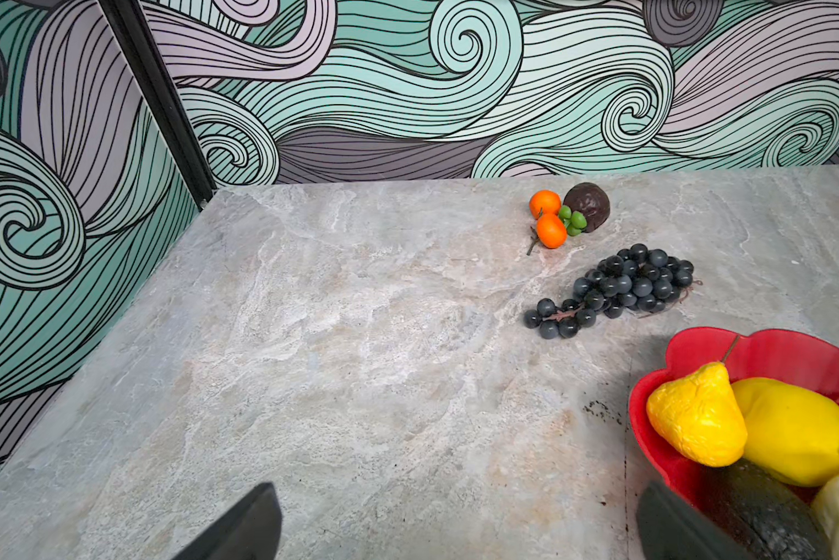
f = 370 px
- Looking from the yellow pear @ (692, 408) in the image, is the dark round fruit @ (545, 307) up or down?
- up
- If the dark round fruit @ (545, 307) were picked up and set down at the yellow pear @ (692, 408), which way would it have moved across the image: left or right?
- right
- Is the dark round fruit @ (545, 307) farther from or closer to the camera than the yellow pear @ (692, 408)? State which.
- farther
